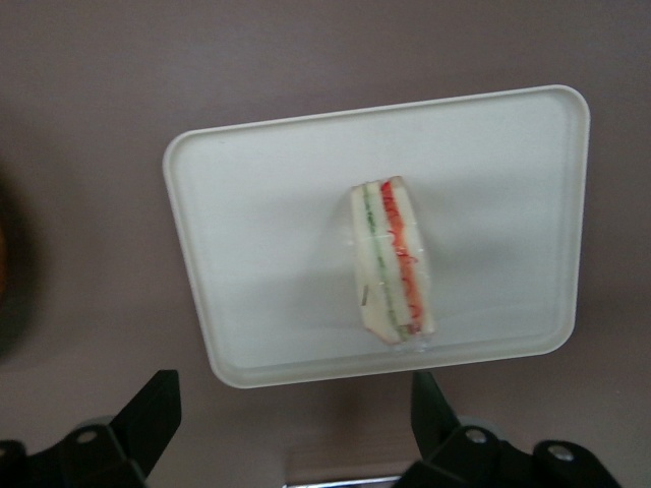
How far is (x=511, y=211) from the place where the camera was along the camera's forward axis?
0.38m

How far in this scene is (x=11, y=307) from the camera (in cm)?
40.2

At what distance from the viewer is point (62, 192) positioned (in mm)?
369

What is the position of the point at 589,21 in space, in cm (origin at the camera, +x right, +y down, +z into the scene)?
(22.0, -19.2, 33.1)

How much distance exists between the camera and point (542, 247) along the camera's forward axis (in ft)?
1.28

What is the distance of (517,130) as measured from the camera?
0.35m

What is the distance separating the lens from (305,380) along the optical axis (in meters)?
0.43

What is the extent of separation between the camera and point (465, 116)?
352mm

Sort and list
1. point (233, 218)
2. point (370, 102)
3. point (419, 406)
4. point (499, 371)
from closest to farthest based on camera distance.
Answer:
point (419, 406) → point (370, 102) → point (233, 218) → point (499, 371)

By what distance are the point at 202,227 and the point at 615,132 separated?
39.2 centimetres

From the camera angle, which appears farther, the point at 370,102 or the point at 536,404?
the point at 536,404

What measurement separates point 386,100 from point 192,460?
45.2 centimetres

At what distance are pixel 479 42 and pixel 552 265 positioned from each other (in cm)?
22.5

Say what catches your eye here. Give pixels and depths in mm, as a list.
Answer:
- tray (265, 203): 373 mm
- sandwich (392, 258): 330 mm

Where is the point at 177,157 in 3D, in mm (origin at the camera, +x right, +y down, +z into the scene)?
(-137, -84, 358)

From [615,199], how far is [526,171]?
0.312 ft

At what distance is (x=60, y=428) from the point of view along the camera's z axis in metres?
0.45

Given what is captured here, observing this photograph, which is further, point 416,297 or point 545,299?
point 545,299
